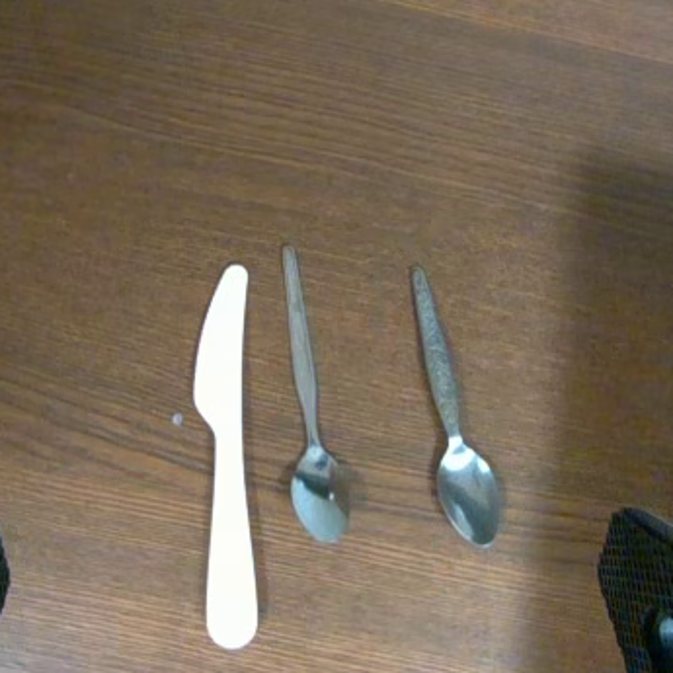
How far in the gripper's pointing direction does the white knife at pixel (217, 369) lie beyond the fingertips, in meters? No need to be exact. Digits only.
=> 0.19
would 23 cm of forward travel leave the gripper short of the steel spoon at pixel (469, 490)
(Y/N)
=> N.
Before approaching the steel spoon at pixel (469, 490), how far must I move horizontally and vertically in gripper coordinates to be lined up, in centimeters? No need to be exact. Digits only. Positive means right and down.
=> 8, 13
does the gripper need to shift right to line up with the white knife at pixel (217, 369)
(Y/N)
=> N.
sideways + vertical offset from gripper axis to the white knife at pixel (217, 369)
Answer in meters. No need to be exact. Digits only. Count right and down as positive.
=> -0.04, 0.08
